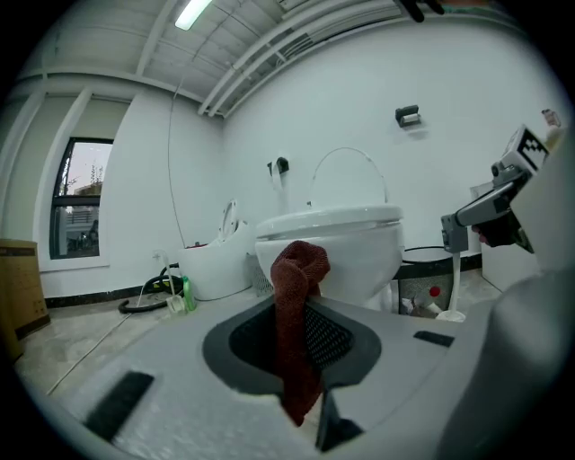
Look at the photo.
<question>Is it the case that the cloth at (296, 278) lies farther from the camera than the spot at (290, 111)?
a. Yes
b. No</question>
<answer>b.</answer>
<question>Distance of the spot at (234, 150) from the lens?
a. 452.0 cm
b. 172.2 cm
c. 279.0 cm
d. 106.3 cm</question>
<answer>b.</answer>
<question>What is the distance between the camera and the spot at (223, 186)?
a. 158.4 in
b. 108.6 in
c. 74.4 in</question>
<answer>c.</answer>
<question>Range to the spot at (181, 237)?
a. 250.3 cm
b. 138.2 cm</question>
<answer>b.</answer>
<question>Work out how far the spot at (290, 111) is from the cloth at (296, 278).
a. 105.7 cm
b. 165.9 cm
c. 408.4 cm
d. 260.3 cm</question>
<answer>b.</answer>
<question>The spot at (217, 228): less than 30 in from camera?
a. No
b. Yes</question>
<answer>a.</answer>
